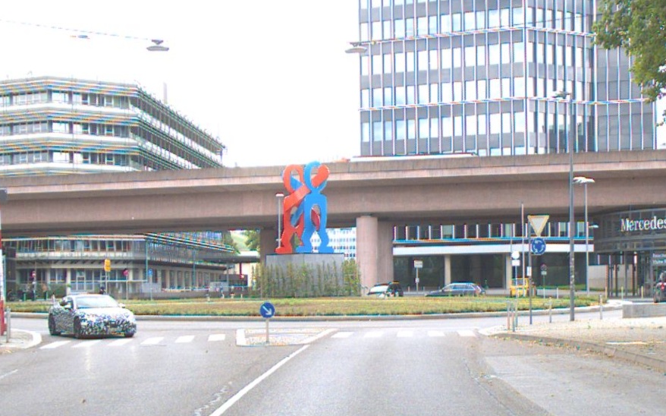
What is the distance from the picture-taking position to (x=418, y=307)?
5630 centimetres

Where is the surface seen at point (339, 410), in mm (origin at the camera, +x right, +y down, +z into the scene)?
(85, 2452, 15510)

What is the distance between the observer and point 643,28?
107 ft

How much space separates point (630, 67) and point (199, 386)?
71.4 ft

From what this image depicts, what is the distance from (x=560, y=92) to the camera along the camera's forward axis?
46.7 m

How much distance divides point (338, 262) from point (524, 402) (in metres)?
52.6

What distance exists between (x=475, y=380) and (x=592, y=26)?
710 inches

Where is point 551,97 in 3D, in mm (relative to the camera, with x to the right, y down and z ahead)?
(8433, -4047, 47157)

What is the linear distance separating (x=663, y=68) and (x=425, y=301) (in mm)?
24009

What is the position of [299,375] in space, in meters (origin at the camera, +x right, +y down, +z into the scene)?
(-0.60, 2.83, 21.76)

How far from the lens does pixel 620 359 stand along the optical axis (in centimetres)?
2464

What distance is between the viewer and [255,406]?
15.9 m

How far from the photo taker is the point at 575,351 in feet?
91.2

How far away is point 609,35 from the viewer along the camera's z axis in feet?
117

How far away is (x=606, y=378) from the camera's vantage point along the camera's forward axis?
20.0 m

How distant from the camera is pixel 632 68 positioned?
120ft
